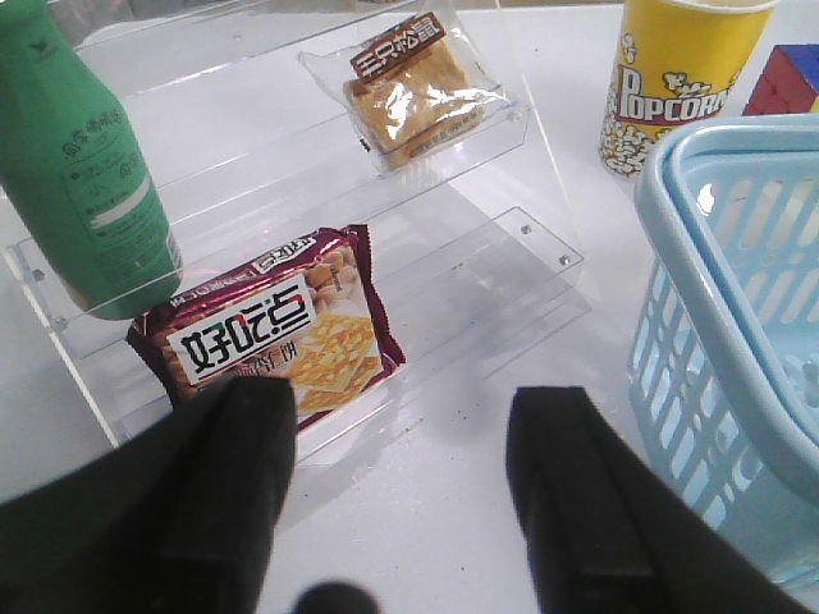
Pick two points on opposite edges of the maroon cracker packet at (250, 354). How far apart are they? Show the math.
Physical size ≈ 13.3 cm
Edges: (169, 393), (376, 295)
Size in pixels = √((376 − 169)² + (393 − 295)²) = 229 px
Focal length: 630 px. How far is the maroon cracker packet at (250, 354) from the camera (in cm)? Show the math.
Depth = focal length × physical size / size in pixels = 630 × 13.3 / 229 = 36.6 cm
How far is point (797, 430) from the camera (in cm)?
22.6
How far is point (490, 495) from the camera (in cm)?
40.2
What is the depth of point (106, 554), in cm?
6.9
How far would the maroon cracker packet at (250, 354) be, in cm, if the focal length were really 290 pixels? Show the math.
Depth = focal length × physical size / size in pixels = 290 × 13.3 / 229 = 16.8 cm
